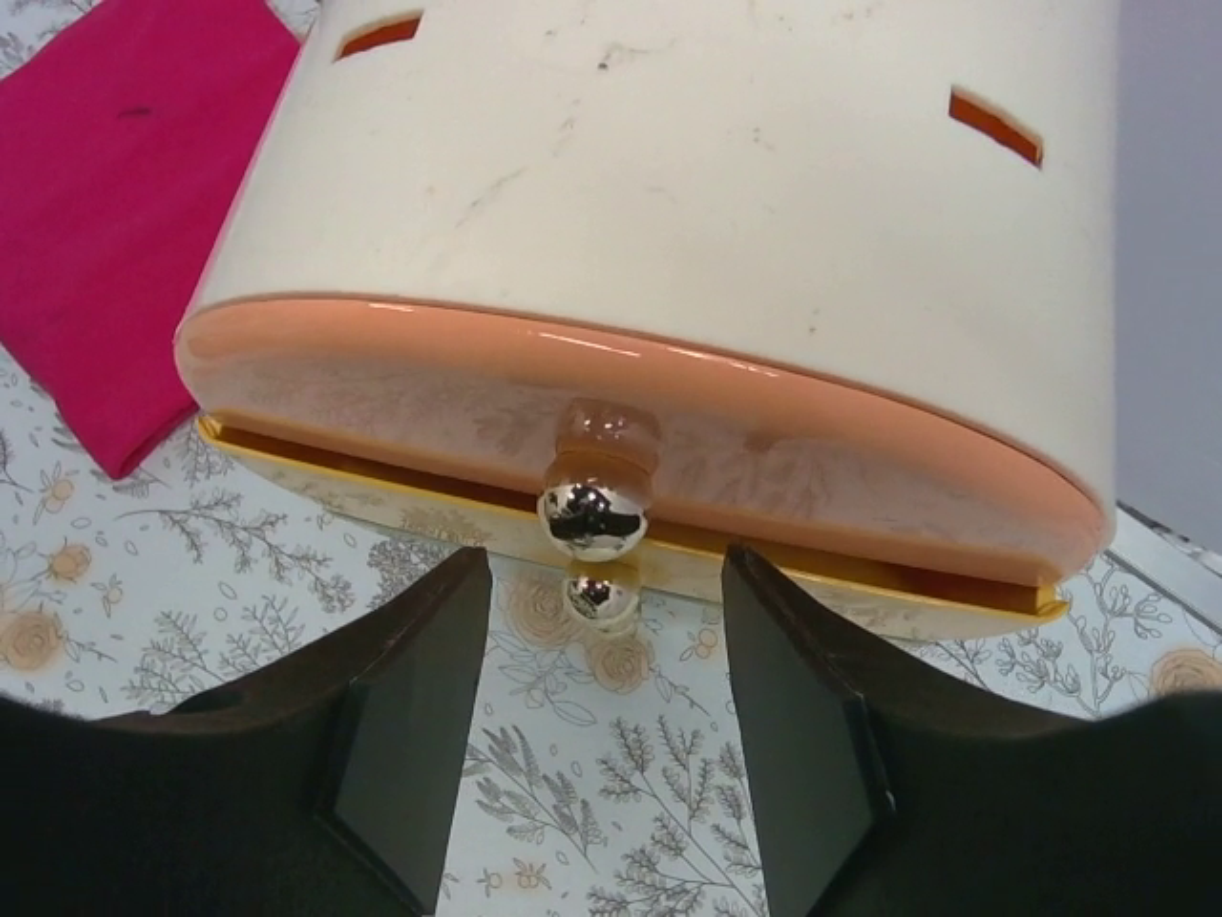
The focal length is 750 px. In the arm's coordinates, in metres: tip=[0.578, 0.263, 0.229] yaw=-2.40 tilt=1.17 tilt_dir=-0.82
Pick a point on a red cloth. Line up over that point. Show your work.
Red cloth: pixel (134, 119)
Spot straight below the gripper: (604, 563)
Error right in the image ~ -0.267 m
Error up in the image ~ 0.276 m
Image right, in the arm's axes = (cos(yaw), sin(yaw)) = (cos(-2.40), sin(-2.40)) = (-0.737, -0.675)
Image up, in the arm's axes = (-sin(yaw), cos(yaw)) = (0.675, -0.737)
Move = error right * image right + error up * image up = -0.267 * (-0.737, -0.675) + 0.276 * (0.675, -0.737) = (0.383, -0.023) m
Goal = tip + move = (0.578, 0.263) + (0.383, -0.023) = (0.961, 0.240) m
Distance to move = sqrt(0.383**2 + (-0.023)**2) = 0.384 m
Lined up already (within 0.02 m)? 0.384 >= 0.02, so no
